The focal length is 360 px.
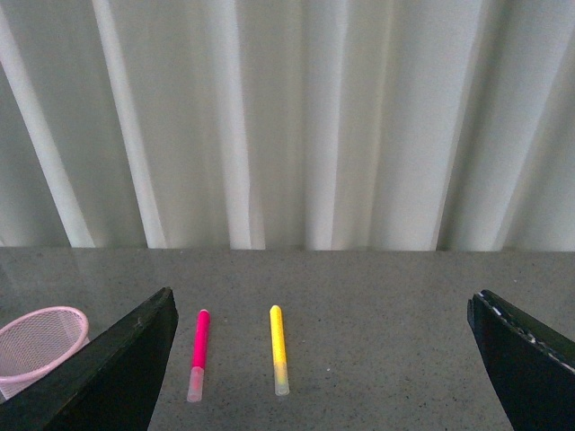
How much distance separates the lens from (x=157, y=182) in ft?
1.924

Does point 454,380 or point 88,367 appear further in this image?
point 454,380

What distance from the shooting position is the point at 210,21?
1.564 ft

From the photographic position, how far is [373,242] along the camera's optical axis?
0.688 meters

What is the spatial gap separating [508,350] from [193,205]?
24.02 inches

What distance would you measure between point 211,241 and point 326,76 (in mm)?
373

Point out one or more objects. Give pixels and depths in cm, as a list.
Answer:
- pink pen (199, 353): 43.0 cm

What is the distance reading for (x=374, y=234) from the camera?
0.678 meters

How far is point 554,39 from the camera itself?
0.458 metres

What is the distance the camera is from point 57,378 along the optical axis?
0.066 m

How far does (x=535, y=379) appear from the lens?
0.248 ft

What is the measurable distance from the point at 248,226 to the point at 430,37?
39.4 centimetres

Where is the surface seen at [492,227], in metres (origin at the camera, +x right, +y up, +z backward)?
(0.354, -0.013, -0.614)

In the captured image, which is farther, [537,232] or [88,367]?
[537,232]

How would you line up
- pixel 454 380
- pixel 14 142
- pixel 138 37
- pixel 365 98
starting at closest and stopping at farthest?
pixel 454 380
pixel 138 37
pixel 365 98
pixel 14 142

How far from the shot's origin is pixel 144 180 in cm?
57.9

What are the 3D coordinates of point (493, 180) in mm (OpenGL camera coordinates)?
(335, 64, -579)

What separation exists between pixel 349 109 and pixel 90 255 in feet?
1.663
